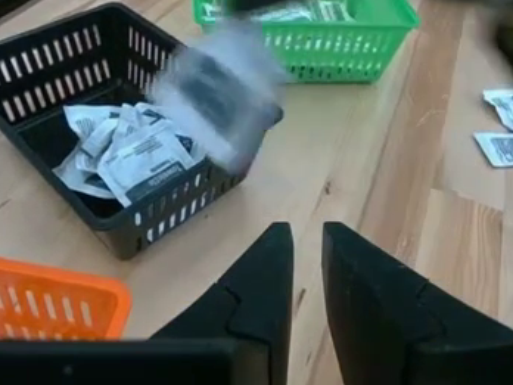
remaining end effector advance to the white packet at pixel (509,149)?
21.3 cm from the fingertips.
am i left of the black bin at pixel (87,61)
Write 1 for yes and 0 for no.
0
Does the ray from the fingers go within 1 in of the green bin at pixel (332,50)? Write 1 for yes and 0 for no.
0
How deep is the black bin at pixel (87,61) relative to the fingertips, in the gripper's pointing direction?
About 22.7 cm, forward only.
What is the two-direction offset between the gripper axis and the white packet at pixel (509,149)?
It's 15.6 cm to the right and 4.6 cm down in the gripper's frame.
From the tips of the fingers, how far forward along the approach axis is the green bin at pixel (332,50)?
Roughly 24.7 cm ahead of the tips.
